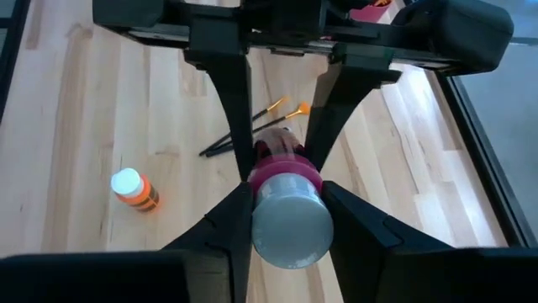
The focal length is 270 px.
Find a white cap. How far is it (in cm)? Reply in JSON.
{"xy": [292, 220], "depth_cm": 8.8}
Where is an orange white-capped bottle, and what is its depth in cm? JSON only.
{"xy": [135, 192], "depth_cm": 27.8}
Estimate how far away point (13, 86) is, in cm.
38.8
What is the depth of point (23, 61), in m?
0.404
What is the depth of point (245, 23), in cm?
12.9
